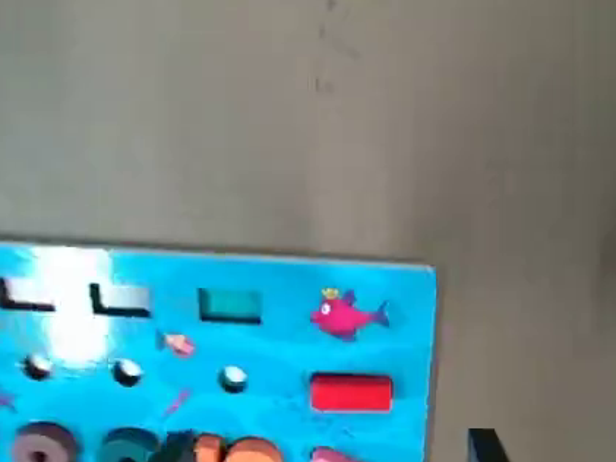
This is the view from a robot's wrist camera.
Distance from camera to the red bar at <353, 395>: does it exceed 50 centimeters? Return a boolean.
False

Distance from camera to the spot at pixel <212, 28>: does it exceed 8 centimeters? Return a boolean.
True

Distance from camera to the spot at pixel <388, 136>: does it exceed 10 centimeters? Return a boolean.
True

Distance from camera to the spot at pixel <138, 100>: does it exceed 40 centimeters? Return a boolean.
False

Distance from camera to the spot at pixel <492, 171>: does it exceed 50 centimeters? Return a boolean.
False

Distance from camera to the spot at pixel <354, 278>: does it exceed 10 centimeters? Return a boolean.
True

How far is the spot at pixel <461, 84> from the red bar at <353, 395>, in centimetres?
approx 12.6 centimeters

